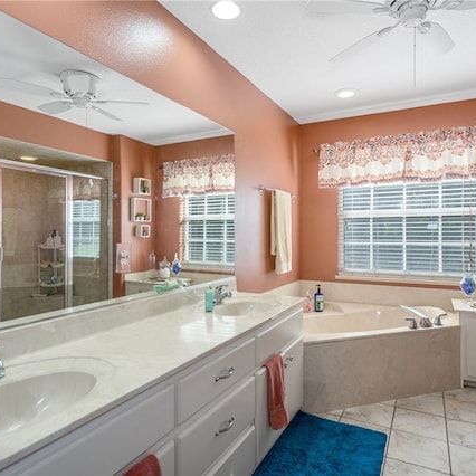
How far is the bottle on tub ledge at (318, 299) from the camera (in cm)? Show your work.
Edge pixels: (318, 284), (318, 312)
Real size ~ 28.6 cm
Size in pixels = 312 - 284 = 28 px
Focal length ~ 350 px
Depth = focal length * real size / size in pixels = 350 * 28.6 / 28 = 357.5 cm
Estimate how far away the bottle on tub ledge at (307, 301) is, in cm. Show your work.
Edge pixels: (308, 290), (307, 312)
Real size ~ 23.0 cm
Size in pixels = sqrt((308 - 307)**2 + (312 - 290)**2) = 22 px
Depth = focal length * real size / size in pixels = 350 * 23.0 / 22 = 365.9 cm
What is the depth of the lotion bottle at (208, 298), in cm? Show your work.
Edge pixels: (209, 287), (208, 312)
Real size ~ 15.4 cm
Size in pixels = sqrt((209 - 208)**2 + (312 - 287)**2) = 25 px
Depth = focal length * real size / size in pixels = 350 * 15.4 / 25 = 215.6 cm
